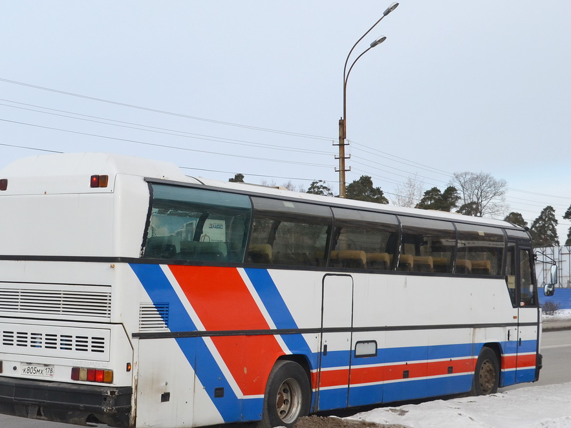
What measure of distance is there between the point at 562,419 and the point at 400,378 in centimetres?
316

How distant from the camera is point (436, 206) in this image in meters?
60.2

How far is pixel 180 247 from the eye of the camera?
858 centimetres

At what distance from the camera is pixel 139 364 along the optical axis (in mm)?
7969

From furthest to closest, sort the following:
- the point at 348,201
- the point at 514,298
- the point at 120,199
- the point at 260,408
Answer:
1. the point at 514,298
2. the point at 348,201
3. the point at 260,408
4. the point at 120,199

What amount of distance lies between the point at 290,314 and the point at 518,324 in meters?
6.85

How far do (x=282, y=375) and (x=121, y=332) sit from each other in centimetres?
274

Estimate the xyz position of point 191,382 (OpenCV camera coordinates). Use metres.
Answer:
(-1.06, 1.89, 8.54)

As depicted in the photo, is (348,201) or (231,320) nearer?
(231,320)

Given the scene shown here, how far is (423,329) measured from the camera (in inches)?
497

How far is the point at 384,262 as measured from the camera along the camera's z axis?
11.9m

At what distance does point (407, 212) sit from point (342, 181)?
12584mm

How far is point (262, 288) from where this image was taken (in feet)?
31.6

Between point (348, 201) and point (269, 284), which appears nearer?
point (269, 284)

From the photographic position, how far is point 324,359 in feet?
34.8

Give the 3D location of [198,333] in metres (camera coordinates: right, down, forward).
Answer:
(-0.99, 1.37, 8.72)

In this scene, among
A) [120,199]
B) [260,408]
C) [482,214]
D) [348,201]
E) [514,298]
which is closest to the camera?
[120,199]

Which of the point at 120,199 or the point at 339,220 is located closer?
the point at 120,199

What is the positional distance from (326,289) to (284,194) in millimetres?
1465

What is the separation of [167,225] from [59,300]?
4.65 feet

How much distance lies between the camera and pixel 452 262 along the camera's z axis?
13.4 m

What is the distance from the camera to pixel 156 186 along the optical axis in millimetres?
8474

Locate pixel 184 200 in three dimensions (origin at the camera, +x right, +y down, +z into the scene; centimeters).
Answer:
(-115, -16, 870)
